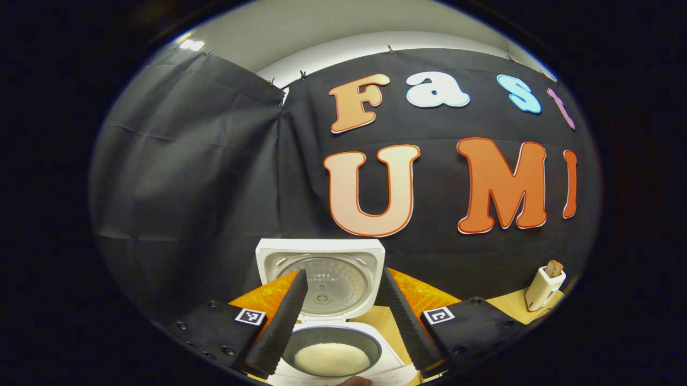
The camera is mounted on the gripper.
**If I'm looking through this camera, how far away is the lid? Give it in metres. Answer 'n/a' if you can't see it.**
The camera is 0.295 m from the lid.

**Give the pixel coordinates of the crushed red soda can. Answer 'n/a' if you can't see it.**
n/a

